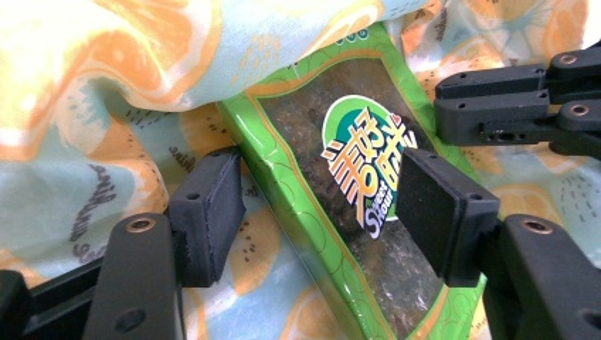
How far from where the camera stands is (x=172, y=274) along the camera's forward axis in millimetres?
52

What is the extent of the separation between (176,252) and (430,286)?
9.5 centimetres

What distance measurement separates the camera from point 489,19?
159mm

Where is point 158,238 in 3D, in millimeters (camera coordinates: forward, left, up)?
(60, 28, -13)

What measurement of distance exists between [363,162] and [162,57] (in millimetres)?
79

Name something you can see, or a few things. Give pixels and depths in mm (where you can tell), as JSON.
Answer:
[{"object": "green seaweed snack packet", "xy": [340, 149], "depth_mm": 118}, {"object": "orange-print cloth", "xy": [107, 64]}]

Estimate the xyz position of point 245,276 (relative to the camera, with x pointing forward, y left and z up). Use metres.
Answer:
(0.104, 0.018, -0.036)

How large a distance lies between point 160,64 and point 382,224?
0.296 feet

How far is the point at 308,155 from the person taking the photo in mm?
111

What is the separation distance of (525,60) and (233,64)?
15.4 cm

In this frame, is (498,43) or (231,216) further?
(498,43)

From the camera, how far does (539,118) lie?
11.6 centimetres

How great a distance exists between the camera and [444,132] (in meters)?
0.14

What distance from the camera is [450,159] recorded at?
0.14m

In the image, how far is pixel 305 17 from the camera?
0.09 metres

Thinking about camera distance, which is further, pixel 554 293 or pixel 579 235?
pixel 579 235

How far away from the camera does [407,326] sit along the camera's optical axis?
0.353ft

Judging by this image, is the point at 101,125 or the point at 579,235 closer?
the point at 101,125
